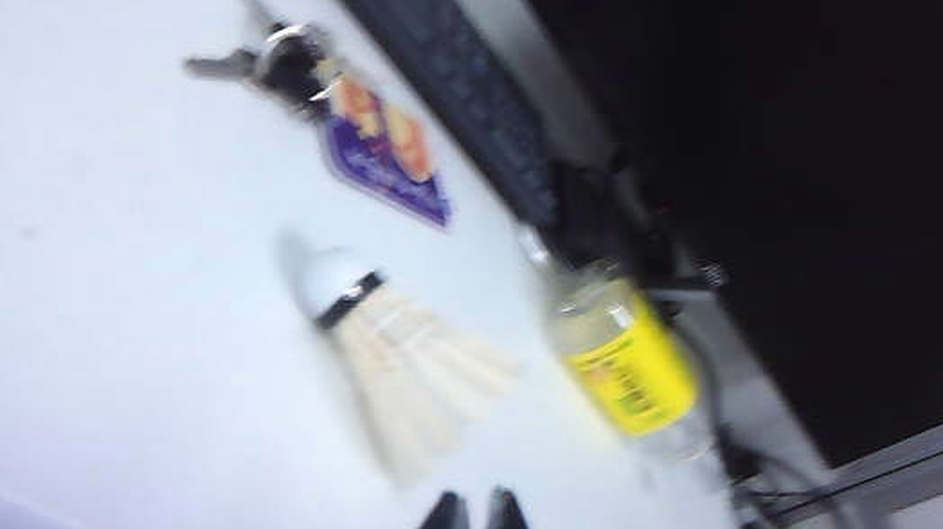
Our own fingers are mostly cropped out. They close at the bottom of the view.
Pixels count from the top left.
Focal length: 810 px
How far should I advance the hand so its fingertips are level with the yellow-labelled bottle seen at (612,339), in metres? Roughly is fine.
0.32 metres.
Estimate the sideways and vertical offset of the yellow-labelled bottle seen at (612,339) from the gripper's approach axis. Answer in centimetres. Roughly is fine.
4 centimetres right and 24 centimetres down.
